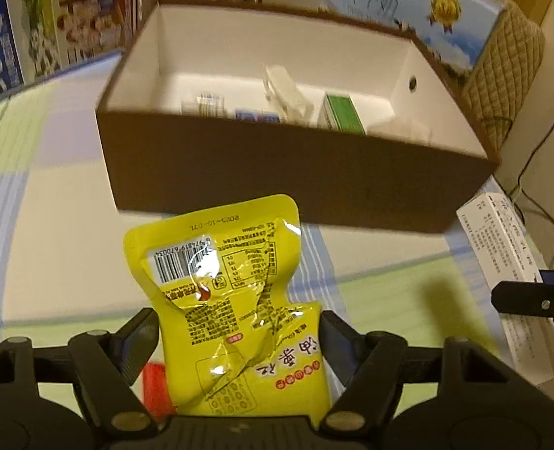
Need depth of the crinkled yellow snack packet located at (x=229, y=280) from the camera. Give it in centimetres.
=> Its depth is about 15.1 centimetres.
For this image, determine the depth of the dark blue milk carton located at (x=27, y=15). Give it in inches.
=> The dark blue milk carton located at (x=27, y=15) sits about 12.6 inches away.
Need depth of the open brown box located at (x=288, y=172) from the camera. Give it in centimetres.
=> The camera is 28.8 centimetres from the open brown box located at (x=288, y=172).
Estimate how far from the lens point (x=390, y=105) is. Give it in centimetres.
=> It's roughly 50.9 centimetres from the lens.
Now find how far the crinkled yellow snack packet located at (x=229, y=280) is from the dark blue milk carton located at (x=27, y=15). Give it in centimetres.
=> roughly 43.7 centimetres
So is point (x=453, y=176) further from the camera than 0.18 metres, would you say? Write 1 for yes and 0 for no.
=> 1
